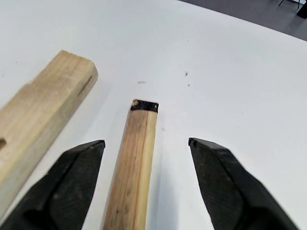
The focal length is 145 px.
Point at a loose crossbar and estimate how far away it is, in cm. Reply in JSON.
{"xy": [132, 182], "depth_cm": 10.4}
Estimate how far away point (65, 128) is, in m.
0.13
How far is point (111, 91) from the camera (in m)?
0.16
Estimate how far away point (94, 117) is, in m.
0.14
